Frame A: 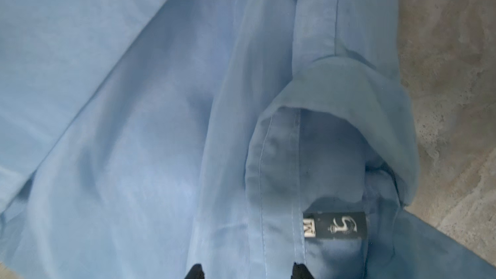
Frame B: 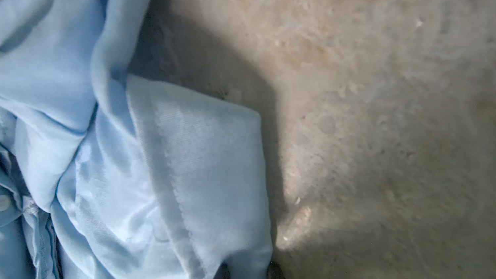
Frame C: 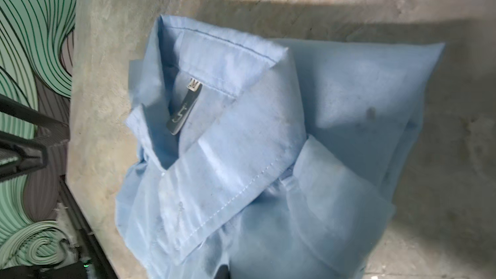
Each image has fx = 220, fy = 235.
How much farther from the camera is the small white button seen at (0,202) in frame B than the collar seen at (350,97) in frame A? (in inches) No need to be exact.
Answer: 2 in
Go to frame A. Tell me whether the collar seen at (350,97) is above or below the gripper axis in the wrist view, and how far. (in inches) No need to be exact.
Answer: Up: 2 in
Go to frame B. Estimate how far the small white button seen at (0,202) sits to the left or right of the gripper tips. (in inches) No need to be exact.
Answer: Left: 7 in
